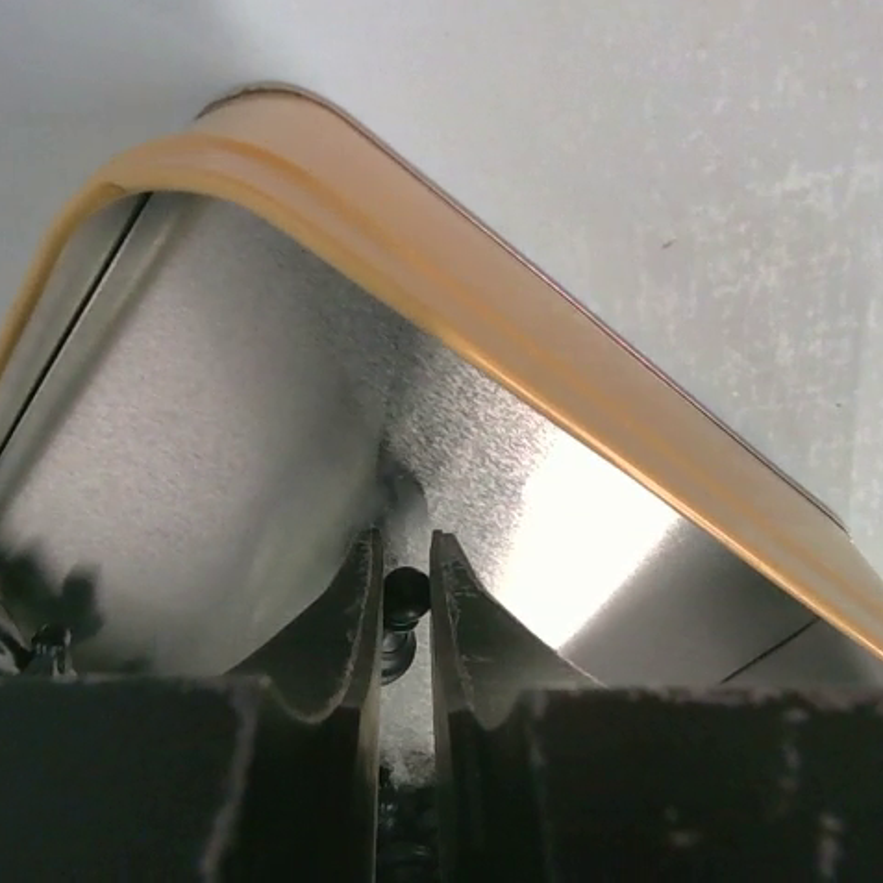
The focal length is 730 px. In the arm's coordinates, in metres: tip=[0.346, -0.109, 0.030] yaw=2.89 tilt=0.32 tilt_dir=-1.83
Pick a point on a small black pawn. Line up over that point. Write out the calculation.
Small black pawn: at (406, 596)
Going straight down, the gripper lands at: (410, 492)
Gap right in the image ≈ -0.001 m
Gap up in the image ≈ -0.004 m
Image right, in the arm's axes = (cos(yaw), sin(yaw)) = (cos(2.89), sin(2.89)) = (-0.969, 0.249)
Image up, in the arm's axes = (-sin(yaw), cos(yaw)) = (-0.249, -0.969)
Move = gap right * image right + gap up * image up = -0.001 * (-0.969, 0.249) + (-0.004) * (-0.249, -0.969) = (0.002, 0.004) m
New position = tip + move = (0.346, -0.109) + (0.002, 0.004) = (0.348, -0.105) m
Distance to move = sqrt(0.002^2 + 0.004^2) = 0.004 m
Already lined up (within 0.02 m)? 0.004 < 0.02, so yes
